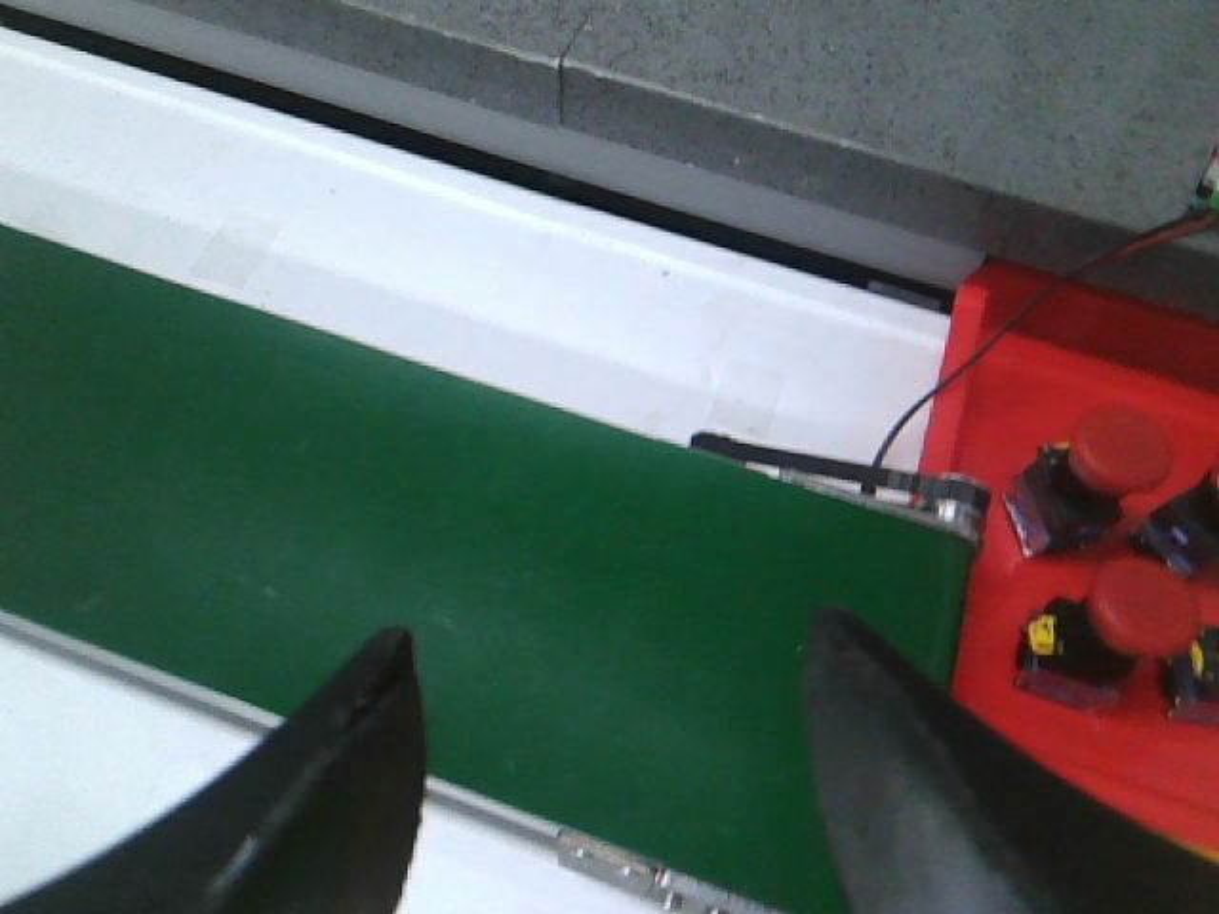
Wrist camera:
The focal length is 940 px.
The red button near x=1139, y=608 is roughly 0.04 m across.
Looking through the camera, the red button near x=1139, y=608 is about 0.33 m away.
As for the red tray near x=1098, y=347 and the green conveyor belt near x=239, y=490, the farther away is the red tray.
